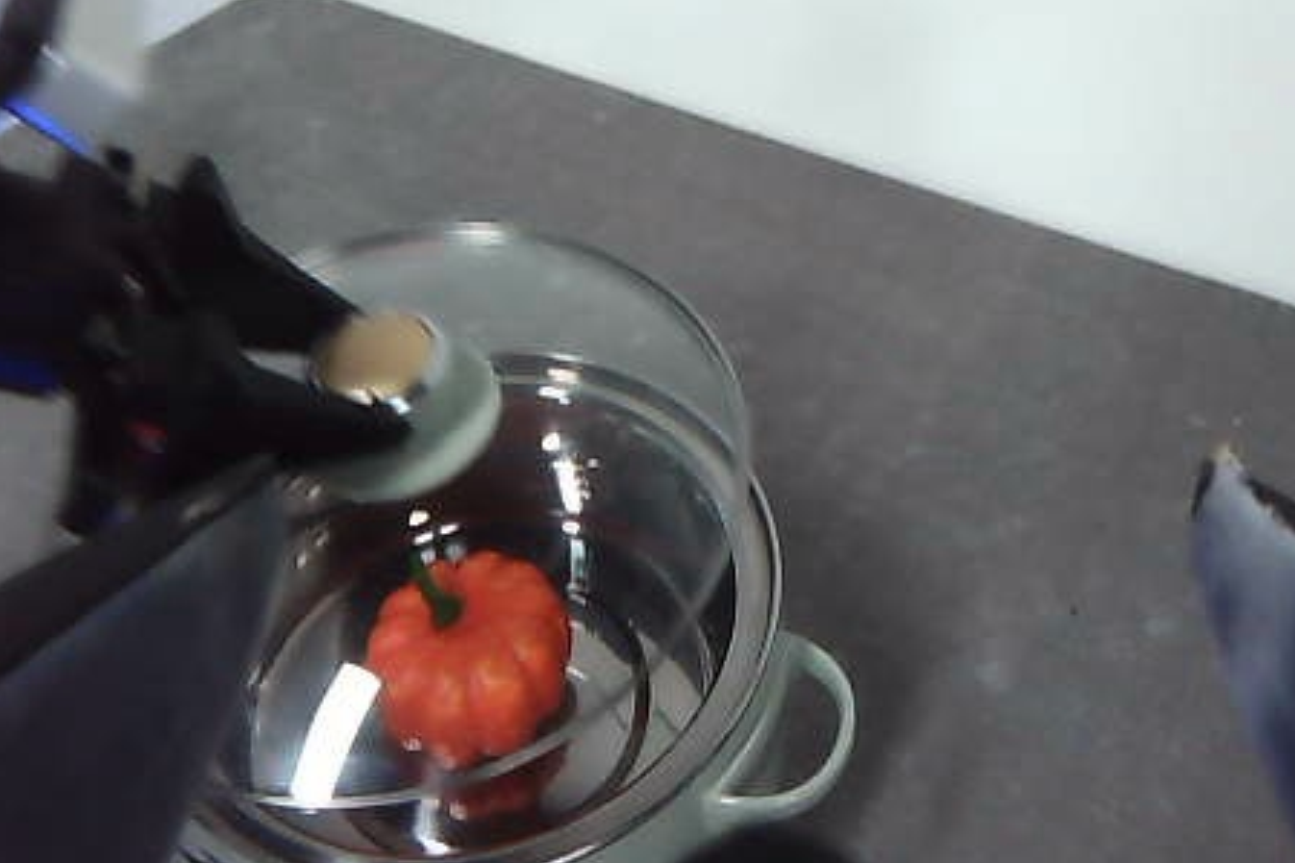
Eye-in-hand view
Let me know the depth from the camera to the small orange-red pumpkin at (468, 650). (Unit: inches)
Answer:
The camera is 19.6 inches from the small orange-red pumpkin at (468, 650).
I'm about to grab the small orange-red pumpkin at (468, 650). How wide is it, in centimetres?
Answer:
Close to 7.6 centimetres.
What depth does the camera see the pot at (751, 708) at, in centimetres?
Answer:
Around 45.6 centimetres.
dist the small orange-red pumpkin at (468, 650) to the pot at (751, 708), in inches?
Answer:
About 4.5 inches, straight-line.
